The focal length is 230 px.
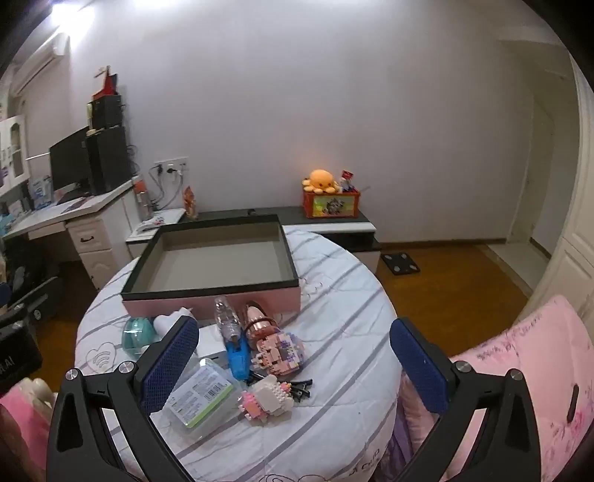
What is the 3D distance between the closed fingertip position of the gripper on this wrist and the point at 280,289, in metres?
0.168

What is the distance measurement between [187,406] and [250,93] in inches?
55.67

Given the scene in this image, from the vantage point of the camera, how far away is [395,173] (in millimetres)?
1442

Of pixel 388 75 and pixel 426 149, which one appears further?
pixel 426 149

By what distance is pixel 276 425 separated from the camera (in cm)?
18.8

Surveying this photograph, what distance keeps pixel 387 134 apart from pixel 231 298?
149.0 centimetres

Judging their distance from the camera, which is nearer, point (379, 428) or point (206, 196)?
point (379, 428)

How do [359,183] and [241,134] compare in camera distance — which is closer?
[241,134]

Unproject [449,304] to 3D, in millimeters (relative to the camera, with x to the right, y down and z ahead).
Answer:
(1026, 331, 1220)

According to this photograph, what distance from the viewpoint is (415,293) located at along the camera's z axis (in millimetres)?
1314

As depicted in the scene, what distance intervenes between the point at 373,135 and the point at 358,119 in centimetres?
14.7

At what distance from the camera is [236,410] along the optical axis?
200mm

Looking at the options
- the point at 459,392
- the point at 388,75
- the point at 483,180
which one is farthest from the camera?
the point at 483,180

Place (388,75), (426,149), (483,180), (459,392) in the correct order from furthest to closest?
(483,180), (426,149), (388,75), (459,392)

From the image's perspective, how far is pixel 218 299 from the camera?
28.6 centimetres

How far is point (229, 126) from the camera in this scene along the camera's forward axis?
1.171 metres

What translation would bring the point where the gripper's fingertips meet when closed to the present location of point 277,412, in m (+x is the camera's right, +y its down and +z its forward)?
(-0.016, 0.118, 0.056)

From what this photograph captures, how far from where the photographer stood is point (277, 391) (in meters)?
0.199

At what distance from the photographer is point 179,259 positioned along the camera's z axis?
0.423 m

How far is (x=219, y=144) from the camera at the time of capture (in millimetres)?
1225

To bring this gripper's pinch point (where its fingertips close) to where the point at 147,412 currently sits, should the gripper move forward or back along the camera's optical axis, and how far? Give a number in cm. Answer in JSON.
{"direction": "back", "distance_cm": 7.8}

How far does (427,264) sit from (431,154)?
2.801ft

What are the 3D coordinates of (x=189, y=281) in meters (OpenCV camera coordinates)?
(-0.179, 0.048, 0.370)

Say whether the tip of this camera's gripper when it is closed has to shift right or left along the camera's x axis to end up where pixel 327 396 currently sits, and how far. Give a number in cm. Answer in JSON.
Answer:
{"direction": "right", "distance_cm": 3.7}

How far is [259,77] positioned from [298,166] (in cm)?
62.5

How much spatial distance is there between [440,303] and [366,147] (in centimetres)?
112.5

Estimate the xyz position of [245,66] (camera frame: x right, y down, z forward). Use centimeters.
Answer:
(-26.7, -108.3, 96.9)
